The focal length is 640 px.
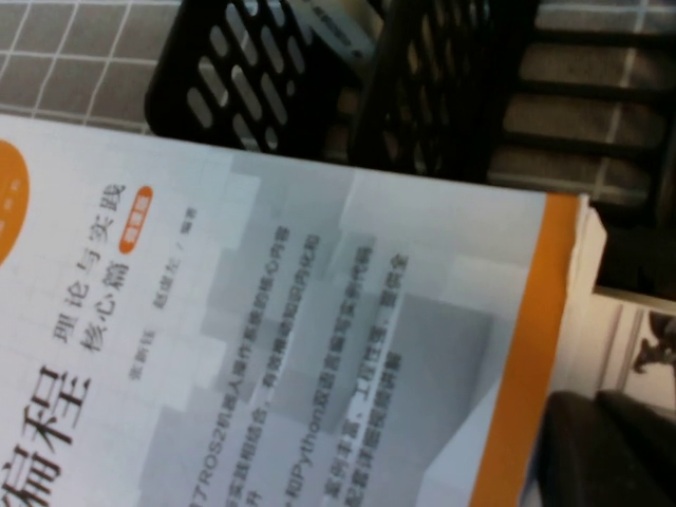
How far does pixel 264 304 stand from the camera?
0.138m

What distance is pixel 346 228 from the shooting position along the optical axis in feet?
0.438

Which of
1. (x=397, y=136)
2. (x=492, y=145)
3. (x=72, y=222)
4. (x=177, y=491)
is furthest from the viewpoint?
(x=492, y=145)

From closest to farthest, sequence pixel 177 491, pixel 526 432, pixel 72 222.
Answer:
pixel 526 432 < pixel 177 491 < pixel 72 222

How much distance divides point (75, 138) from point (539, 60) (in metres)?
0.182

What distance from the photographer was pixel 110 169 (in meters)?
0.165

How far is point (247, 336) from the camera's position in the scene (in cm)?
13.8

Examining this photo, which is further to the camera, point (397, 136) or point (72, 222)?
point (397, 136)

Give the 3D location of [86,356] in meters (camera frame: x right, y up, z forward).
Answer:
(-0.060, -0.021, 0.156)

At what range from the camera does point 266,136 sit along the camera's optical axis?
27.6cm

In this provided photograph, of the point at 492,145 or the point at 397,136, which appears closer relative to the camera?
the point at 397,136

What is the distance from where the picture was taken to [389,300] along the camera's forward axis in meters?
0.127

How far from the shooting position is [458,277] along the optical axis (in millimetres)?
122

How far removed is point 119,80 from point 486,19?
202 mm

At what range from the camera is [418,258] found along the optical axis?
4.96 inches

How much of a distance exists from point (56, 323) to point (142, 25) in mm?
246

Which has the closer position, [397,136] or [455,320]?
[455,320]

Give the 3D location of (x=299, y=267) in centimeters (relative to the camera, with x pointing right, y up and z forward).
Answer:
(-0.8, 0.0, 13.6)

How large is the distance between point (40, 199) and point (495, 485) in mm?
136

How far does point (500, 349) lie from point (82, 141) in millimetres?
122

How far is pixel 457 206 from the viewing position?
12.5 cm

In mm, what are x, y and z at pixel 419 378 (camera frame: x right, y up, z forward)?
(16, -21, 121)
